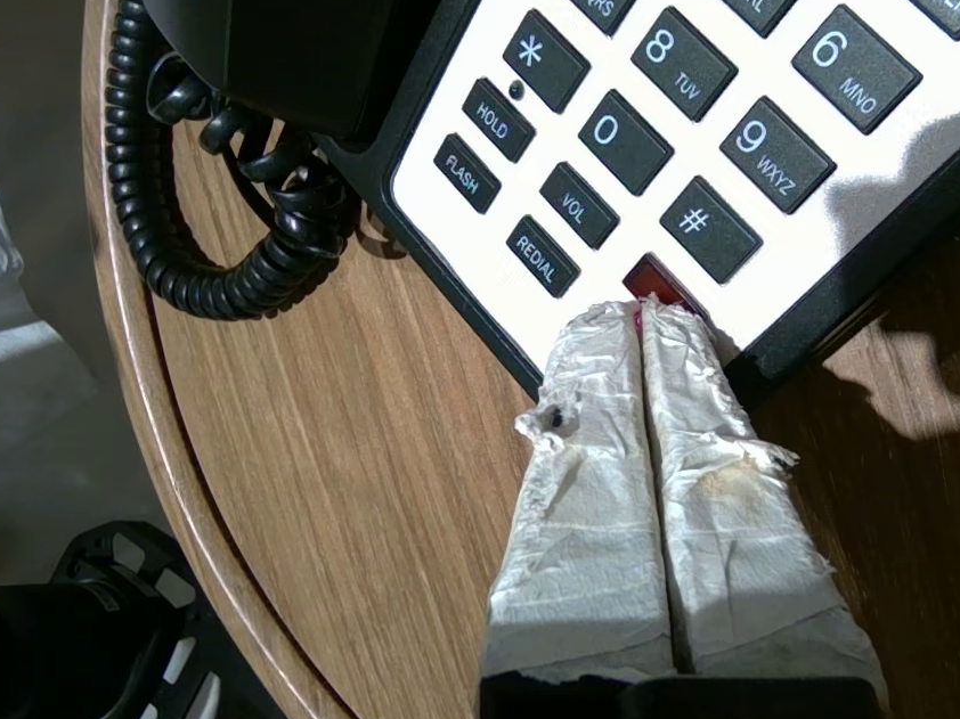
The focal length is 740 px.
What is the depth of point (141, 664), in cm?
46.3
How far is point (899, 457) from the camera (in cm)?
14.6
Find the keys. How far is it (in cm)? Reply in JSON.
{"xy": [690, 65], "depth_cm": 11.0}
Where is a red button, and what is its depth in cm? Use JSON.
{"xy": [652, 282], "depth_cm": 12.5}
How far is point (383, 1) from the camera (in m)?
0.129
